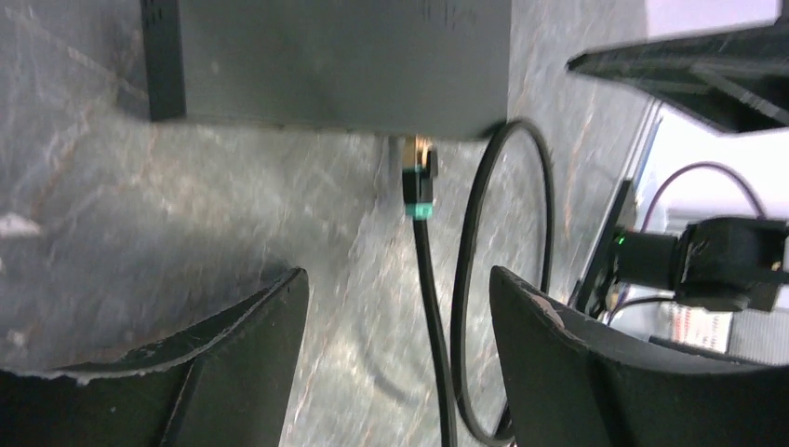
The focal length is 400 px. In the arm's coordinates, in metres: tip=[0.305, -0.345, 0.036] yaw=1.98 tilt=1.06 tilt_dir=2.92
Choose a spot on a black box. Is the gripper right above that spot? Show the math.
Black box: at (390, 67)
Going straight down, the gripper lands at: (345, 264)
Error right in the picture ≈ 0.001 m
Error up in the picture ≈ 0.075 m
Picture right, in the arm's axes = (cos(yaw), sin(yaw)) = (cos(1.98), sin(1.98)) = (-0.398, 0.917)
Picture up, in the arm's axes = (-sin(yaw), cos(yaw)) = (-0.917, -0.398)
Move = error right × picture right + error up × picture up = 0.001 × (-0.398, 0.917) + 0.075 × (-0.917, -0.398) = (-0.069, -0.029) m
Goal = tip + move = (0.305, -0.345) + (-0.069, -0.029) = (0.236, -0.374) m
Distance to move = √((-0.069)² + (-0.029)²) = 0.075 m
Lined up (within 0.02 m)? 0.075 ≥ 0.02, so no
